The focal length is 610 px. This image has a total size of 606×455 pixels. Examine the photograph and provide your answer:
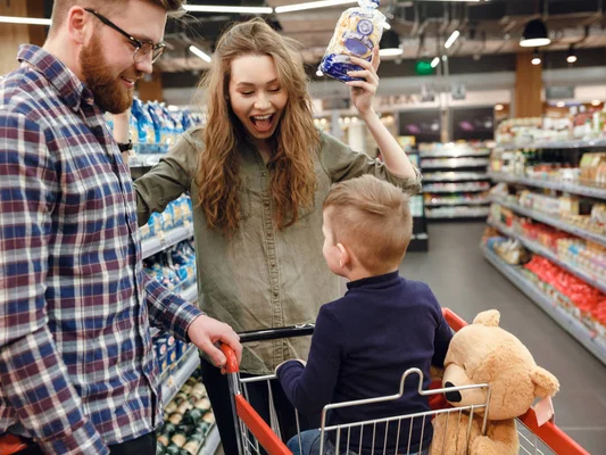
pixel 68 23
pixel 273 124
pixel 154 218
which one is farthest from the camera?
pixel 154 218

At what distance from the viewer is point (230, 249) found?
188cm

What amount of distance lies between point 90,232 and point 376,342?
2.15 feet

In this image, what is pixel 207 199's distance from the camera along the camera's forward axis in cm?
183

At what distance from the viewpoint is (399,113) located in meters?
16.9

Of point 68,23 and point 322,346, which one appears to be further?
point 322,346

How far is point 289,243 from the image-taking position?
1904mm

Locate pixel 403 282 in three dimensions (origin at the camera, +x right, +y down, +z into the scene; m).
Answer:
(0.24, 0.13, 1.46)

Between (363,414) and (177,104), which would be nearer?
(363,414)

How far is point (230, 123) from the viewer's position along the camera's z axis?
1854 mm

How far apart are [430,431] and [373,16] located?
3.68 ft

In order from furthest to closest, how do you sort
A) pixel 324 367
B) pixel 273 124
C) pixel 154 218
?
1. pixel 154 218
2. pixel 273 124
3. pixel 324 367

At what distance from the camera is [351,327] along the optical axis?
137 cm

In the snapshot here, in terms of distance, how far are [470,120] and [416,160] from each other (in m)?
4.47

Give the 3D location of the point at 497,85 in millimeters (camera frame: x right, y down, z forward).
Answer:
(5602, -4081, 17785)

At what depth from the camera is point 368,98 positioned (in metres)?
1.80

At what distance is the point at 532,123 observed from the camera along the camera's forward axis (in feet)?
35.9

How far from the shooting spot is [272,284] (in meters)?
1.87

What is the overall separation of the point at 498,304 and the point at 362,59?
18.8 ft

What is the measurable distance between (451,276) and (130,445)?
7.66 m

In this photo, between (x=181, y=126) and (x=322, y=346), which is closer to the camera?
(x=322, y=346)

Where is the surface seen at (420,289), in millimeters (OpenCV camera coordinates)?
(282, 149, 1481)

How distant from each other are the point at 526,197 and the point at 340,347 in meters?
7.63
